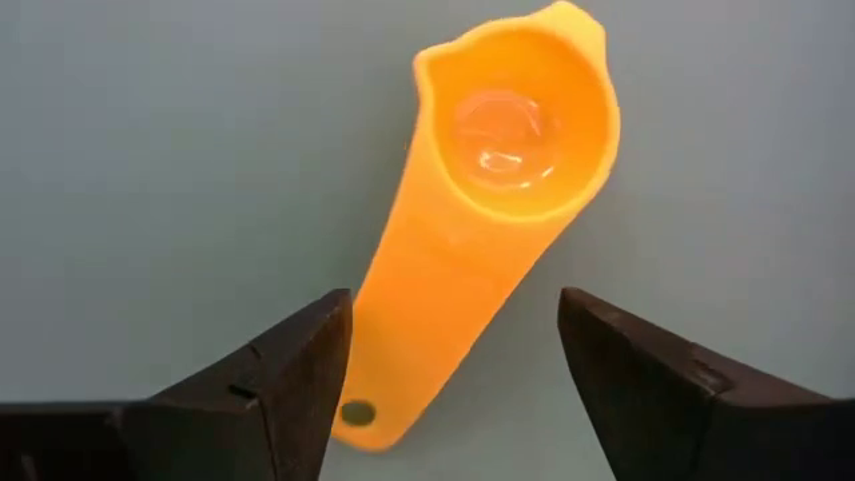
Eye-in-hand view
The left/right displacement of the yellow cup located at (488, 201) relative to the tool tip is 5 mm right.
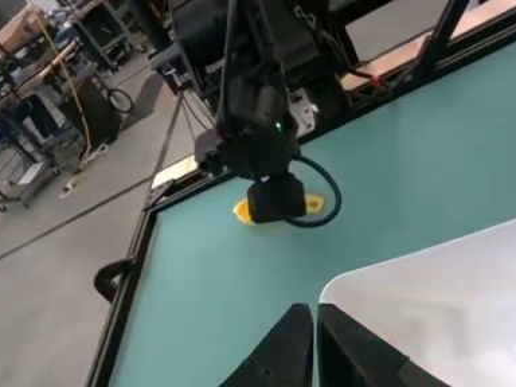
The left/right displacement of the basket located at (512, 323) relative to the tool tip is 173 mm right.
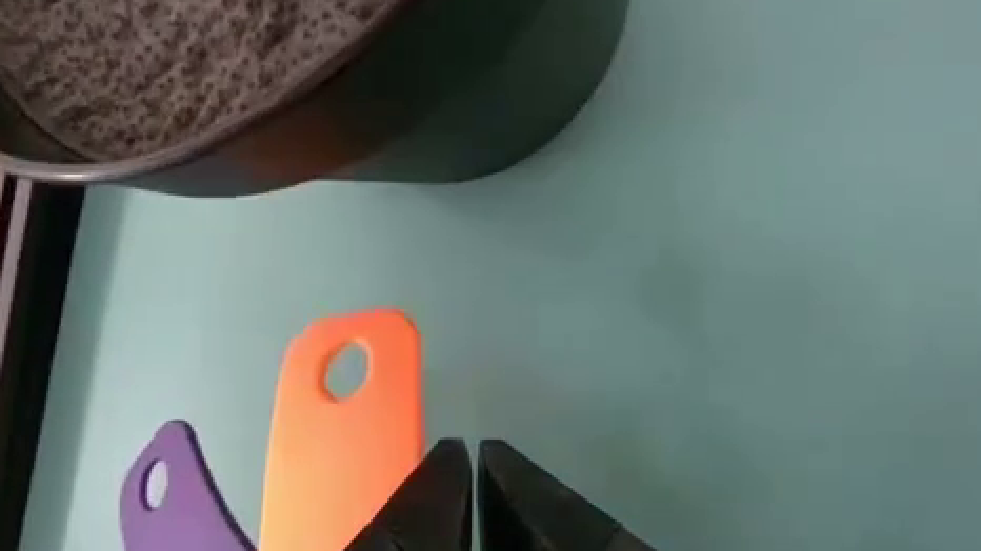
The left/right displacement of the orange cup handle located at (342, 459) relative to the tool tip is 22 mm left.
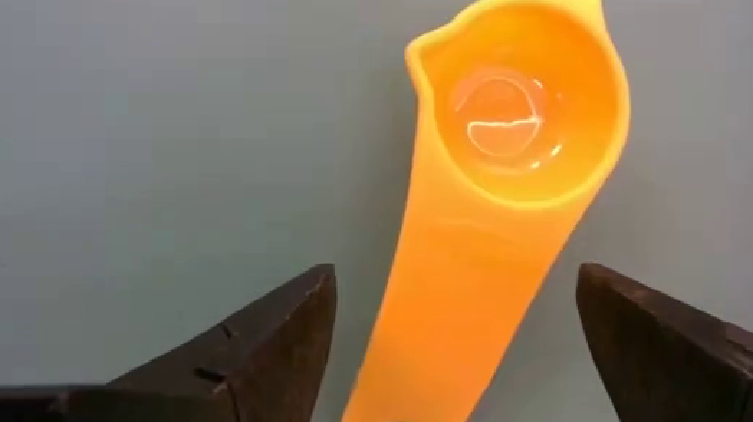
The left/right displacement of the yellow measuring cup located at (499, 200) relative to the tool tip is 5 mm right.
